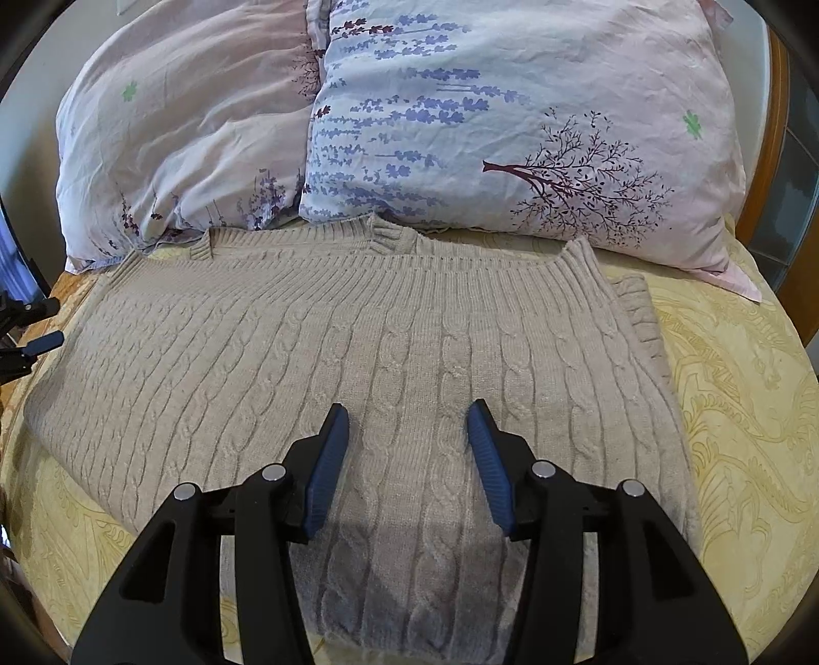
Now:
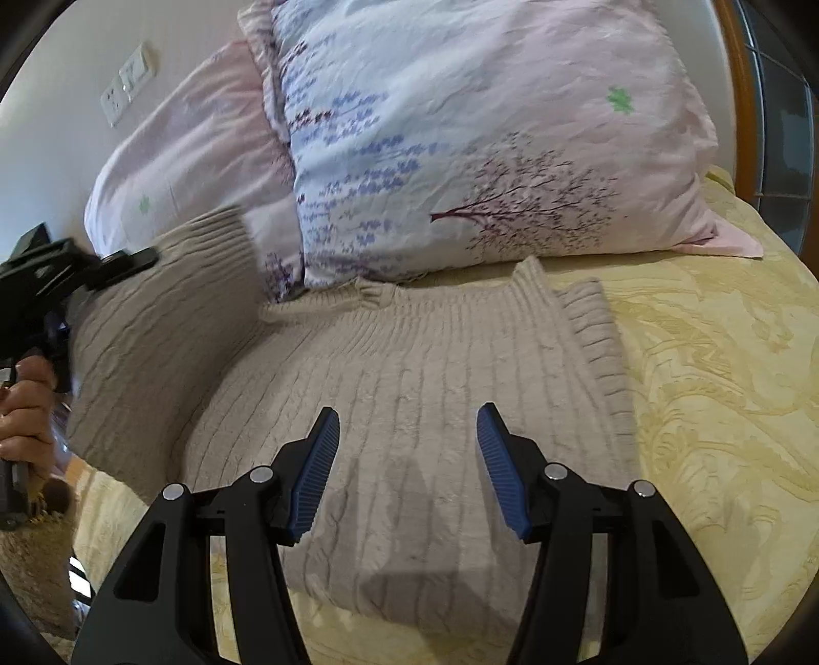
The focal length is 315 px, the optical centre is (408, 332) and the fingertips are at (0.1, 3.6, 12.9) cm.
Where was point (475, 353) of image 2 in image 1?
[530, 327]
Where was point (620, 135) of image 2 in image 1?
[686, 154]
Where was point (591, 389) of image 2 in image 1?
[660, 385]
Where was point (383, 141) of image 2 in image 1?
[454, 71]
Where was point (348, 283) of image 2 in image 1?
[356, 218]
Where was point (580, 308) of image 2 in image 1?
[633, 302]
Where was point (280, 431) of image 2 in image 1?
[260, 399]
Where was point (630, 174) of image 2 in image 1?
[685, 192]
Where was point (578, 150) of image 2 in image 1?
[649, 152]
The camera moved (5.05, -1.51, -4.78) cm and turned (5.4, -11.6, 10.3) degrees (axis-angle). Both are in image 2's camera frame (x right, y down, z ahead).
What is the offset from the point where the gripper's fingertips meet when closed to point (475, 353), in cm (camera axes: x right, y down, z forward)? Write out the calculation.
Same point in image 1: (530, 327)
Lens distortion: small
Without the rotation = (530, 327) rotated by (-5.4, 11.6, -10.3) degrees = (610, 327)
Shift in x = 610 - 475 = 135 px
Pixels from centre = 610 - 408 = 202 px
Depth = (focal length * move right - pixels from centre * move ahead) / shift = (315 * 5.05 - 202 * (-4.78)) / 135 = (1590.75 - (-965.56)) / 135 = 2556.31 / 135 = 18.9 cm
Right of the camera = (x - centre x) * depth / focal length = (475 - 408) * 18.9 / 315 = 4.0 cm
Down from the camera = (y - centre y) * depth / focal length = (353 - 332) * 18.9 / 315 = 1.3 cm
From the fingertips = (right, down, depth) - fingertips = (4.0, 1.3, 18.9) - (0.1, 3.6, 12.9) = (3.9, -2.3, 6.0) cm
Between the fingers? no
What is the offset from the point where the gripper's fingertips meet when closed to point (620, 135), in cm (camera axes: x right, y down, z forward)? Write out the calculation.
Same point in image 1: (686, 154)
Lens distortion: too large to triangulate
Depth by eye ~ 15.1 cm
Right of the camera ~ 14.9 cm
Down from the camera ~ -13.9 cm
From the fingertips = (right, down, depth) - fingertips = (14.9, -13.9, 15.1) - (0.1, 3.6, 12.9) = (14.8, -17.5, 2.2) cm
Between the fingers? no
